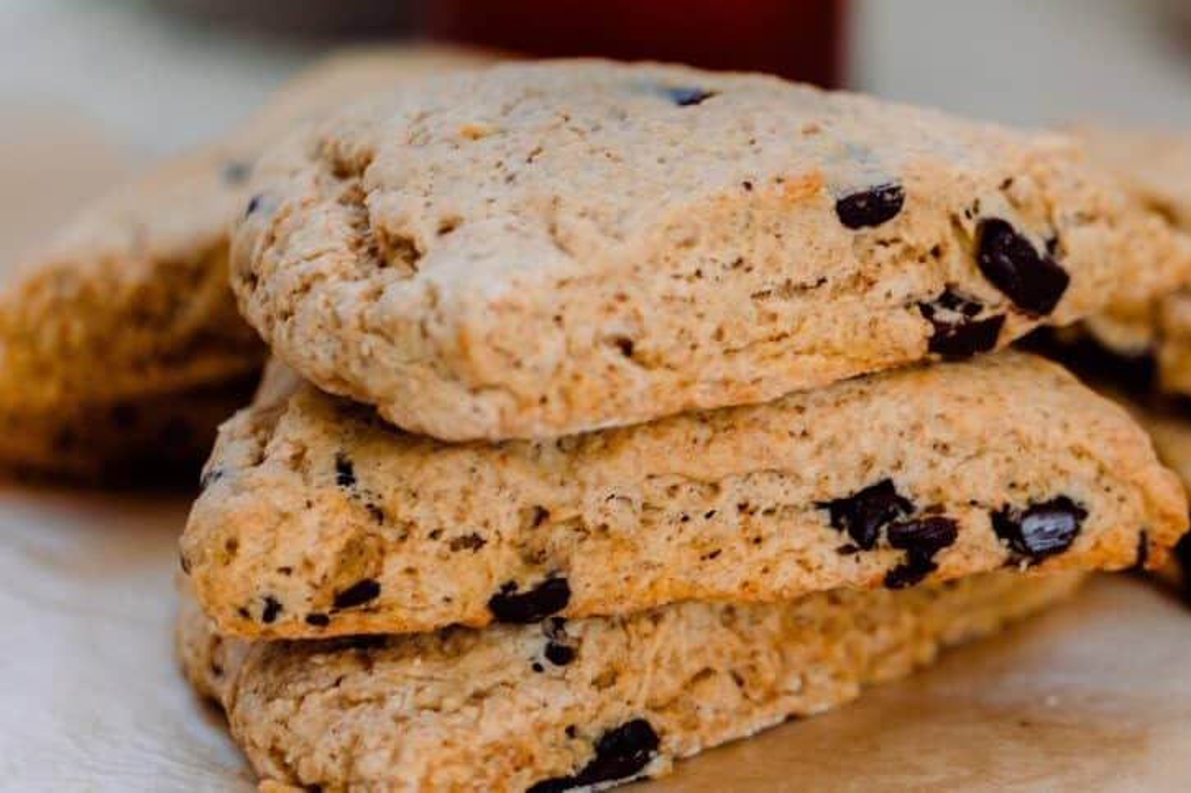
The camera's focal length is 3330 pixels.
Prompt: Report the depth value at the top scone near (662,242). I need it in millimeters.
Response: Approximately 326 millimeters

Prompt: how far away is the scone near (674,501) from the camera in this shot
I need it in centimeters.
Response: Approximately 33 centimeters

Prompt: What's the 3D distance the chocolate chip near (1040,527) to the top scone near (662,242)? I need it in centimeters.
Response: Approximately 5 centimeters

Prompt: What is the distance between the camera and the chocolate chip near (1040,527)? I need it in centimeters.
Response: Approximately 34 centimeters

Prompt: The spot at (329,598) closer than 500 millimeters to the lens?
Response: Yep

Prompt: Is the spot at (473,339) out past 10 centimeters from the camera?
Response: Yep

